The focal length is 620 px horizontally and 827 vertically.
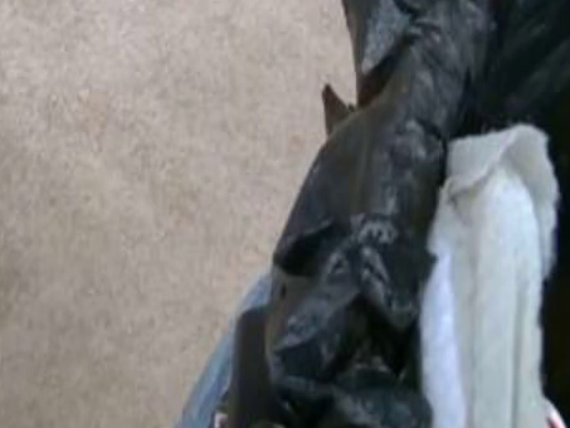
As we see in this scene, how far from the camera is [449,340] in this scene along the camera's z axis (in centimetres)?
9.8

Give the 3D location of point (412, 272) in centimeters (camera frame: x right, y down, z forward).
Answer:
(2.1, 0.7, 10.2)

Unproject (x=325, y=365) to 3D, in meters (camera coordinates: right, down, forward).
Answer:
(0.006, 0.018, 0.096)

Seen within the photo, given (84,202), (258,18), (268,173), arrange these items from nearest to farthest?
(84,202) < (268,173) < (258,18)

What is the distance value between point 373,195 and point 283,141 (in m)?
0.628

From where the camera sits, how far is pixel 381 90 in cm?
11.8

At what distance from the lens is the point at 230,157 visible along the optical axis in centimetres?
67.6

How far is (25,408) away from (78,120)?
0.230m

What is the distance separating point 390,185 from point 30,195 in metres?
0.497

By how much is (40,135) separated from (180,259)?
0.153m

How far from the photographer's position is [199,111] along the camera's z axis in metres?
0.687

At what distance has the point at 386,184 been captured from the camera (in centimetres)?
10.5

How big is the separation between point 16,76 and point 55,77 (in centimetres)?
3.6

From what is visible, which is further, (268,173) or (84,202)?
(268,173)

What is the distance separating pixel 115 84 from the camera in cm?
64.7

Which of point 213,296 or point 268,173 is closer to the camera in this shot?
point 213,296

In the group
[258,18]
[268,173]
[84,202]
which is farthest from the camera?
[258,18]

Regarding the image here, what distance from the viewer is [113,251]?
55.4 cm

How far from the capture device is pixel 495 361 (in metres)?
0.094

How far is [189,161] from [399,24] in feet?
1.763

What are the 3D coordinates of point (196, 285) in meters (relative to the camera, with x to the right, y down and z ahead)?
(-0.083, 0.051, 0.581)

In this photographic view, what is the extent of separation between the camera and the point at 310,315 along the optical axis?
0.314 ft
